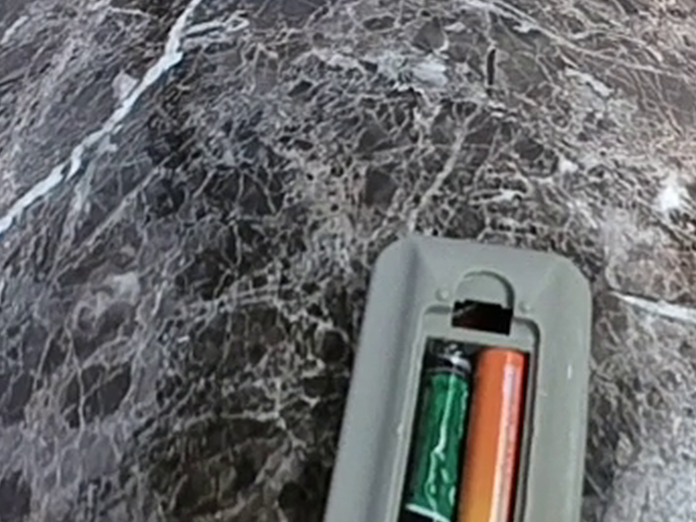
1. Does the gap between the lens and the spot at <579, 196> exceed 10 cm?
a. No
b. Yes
b
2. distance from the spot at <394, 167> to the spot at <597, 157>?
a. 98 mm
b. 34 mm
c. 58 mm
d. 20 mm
c
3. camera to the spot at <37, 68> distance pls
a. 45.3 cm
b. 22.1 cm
b
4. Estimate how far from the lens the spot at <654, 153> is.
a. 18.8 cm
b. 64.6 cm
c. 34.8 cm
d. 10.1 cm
a
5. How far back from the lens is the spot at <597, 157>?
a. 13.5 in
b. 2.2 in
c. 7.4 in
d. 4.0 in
c
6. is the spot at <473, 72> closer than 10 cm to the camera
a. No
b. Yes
a
